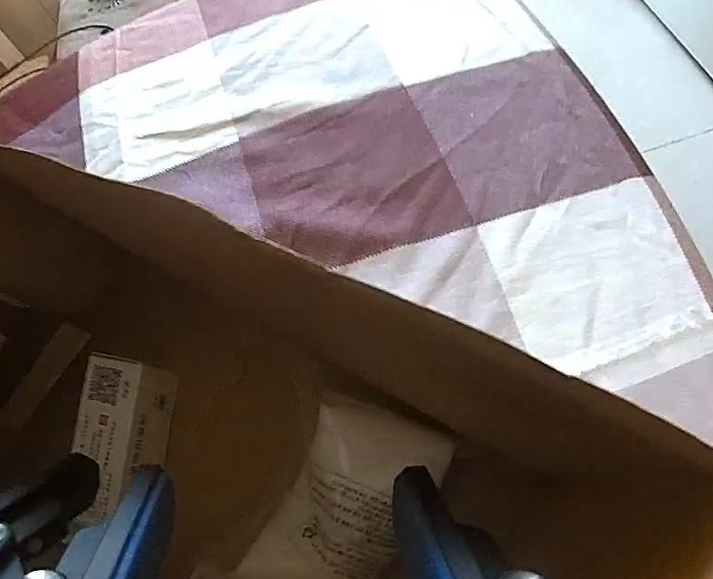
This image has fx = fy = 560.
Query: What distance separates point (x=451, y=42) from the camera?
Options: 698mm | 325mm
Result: 325mm
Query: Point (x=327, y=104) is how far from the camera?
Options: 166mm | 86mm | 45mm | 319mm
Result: 319mm
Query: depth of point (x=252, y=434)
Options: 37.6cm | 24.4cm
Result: 24.4cm
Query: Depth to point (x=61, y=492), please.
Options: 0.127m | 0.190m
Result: 0.127m
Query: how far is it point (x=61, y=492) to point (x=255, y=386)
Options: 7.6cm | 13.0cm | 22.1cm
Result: 13.0cm
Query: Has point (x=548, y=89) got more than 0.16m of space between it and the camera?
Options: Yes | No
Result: Yes
